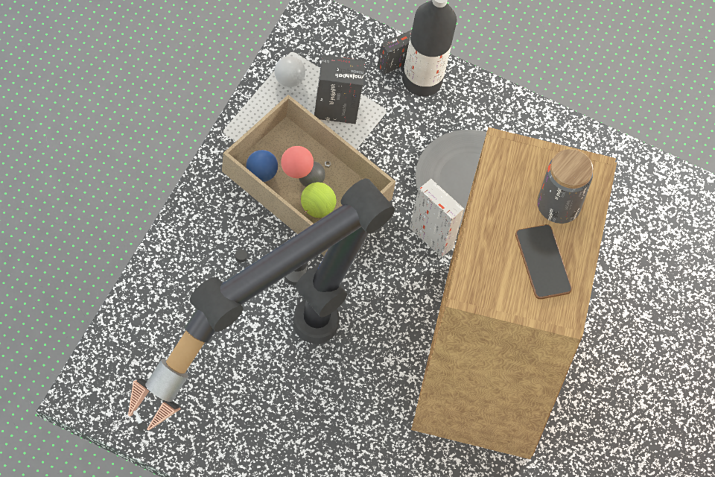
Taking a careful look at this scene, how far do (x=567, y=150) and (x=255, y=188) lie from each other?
34.33 inches

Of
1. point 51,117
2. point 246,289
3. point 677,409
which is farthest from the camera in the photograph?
point 51,117

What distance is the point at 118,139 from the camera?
18.720 ft

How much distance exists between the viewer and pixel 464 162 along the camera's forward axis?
15.435 ft

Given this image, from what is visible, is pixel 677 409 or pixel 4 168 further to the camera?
pixel 4 168

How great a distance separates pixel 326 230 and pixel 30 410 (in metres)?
1.440

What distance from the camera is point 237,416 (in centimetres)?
438.1

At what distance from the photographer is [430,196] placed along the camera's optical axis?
4471mm

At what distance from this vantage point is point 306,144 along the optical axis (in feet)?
15.387

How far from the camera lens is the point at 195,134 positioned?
5.734 meters

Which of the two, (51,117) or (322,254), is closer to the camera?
(322,254)

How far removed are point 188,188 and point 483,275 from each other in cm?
88.6

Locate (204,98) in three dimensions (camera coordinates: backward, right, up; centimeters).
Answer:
(-578.9, -39.9, 36.6)

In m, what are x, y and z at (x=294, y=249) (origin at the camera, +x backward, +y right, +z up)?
(-4.158, -0.118, -0.020)

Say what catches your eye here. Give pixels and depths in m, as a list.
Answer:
- phone (543, 261): 3.980 m

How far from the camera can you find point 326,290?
170.17 inches

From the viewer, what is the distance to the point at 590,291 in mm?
3970

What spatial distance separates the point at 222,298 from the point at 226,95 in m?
1.713
